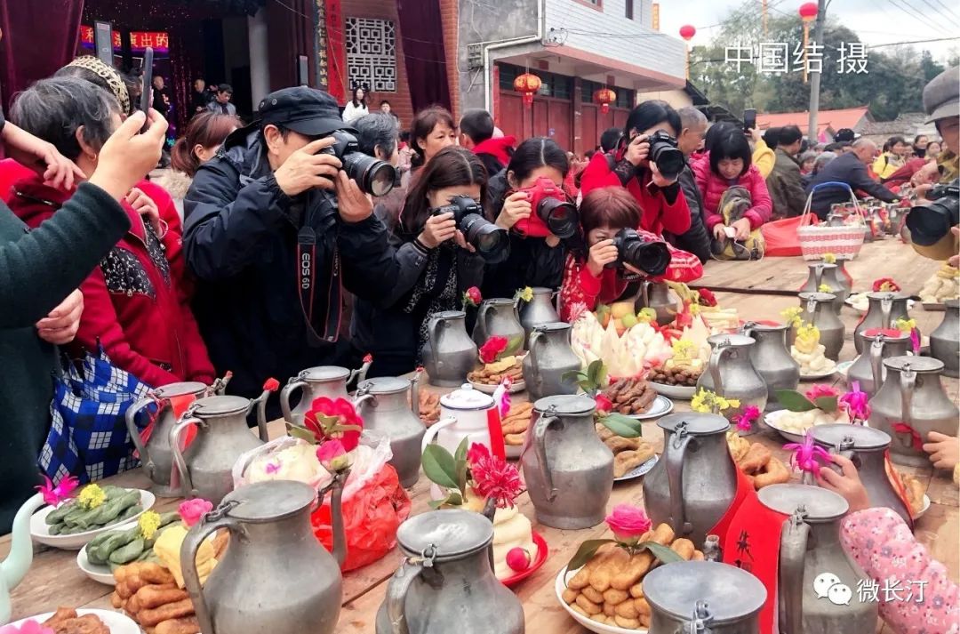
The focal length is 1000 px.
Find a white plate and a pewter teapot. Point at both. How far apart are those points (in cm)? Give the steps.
White plate: pixel (83, 537), depth ~ 155.8 cm
Pewter teapot: pixel (692, 476), depth ~ 145.8 cm
Gap across the image ~ 93.1 cm
Depth gap = 155.8 - 145.8 = 10.0 cm
Total distance = sqrt(gap across the image**2 + depth gap**2) = sqrt(93.1**2 + 10.0**2) = 93.6 cm
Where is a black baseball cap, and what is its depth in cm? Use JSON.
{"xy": [302, 111], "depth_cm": 225.7}
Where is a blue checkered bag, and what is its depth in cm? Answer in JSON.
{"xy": [91, 421], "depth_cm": 183.0}
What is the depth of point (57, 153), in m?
2.023
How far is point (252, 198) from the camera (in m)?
2.138
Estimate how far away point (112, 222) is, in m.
1.462
